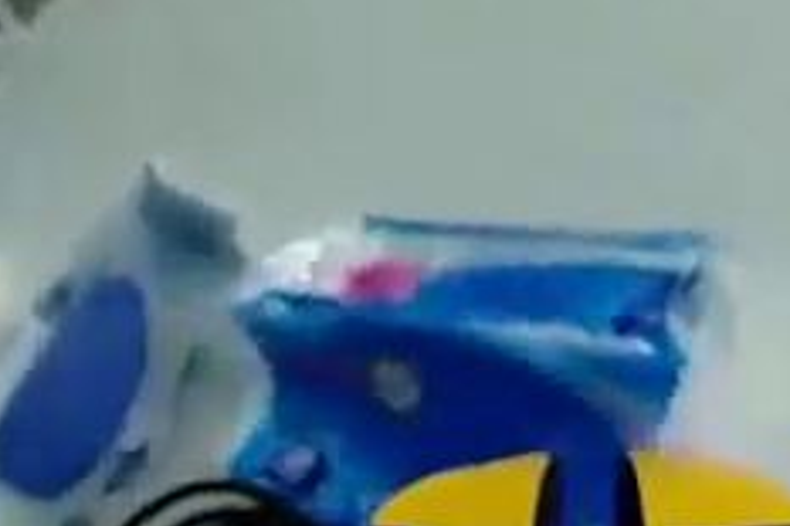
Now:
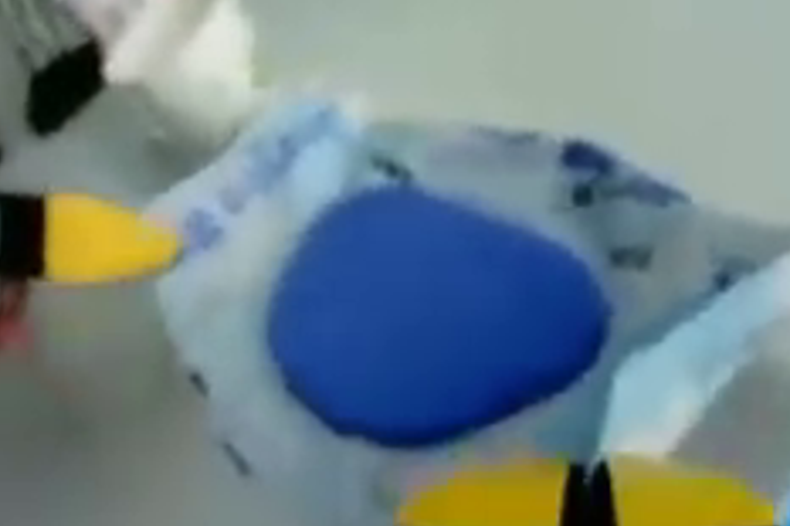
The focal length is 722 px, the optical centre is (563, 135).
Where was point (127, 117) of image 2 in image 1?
out of view
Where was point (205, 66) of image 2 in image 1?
out of view
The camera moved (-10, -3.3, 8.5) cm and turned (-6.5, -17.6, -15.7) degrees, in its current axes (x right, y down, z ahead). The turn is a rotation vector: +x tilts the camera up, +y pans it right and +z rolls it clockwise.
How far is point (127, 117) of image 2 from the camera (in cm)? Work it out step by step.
Match in image 1: out of view, so can't triangulate
Estimated depth ≈ 40.1 cm
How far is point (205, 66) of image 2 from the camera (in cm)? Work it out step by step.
Match in image 1: out of view, so can't triangulate
Estimated depth ≈ 24.6 cm
